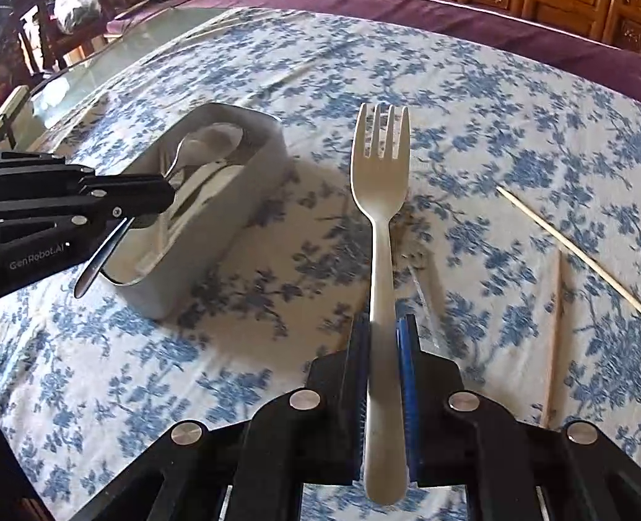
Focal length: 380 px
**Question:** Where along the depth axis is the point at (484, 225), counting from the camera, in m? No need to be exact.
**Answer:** It's about 0.30 metres away.

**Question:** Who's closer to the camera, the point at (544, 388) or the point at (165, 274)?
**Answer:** That would be the point at (544, 388).

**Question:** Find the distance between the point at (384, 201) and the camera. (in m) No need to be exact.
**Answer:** It's roughly 0.16 metres from the lens.

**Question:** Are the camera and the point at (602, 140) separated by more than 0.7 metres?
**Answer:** no

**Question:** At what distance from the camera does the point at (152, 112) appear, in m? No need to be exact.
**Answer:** That's 0.48 metres.

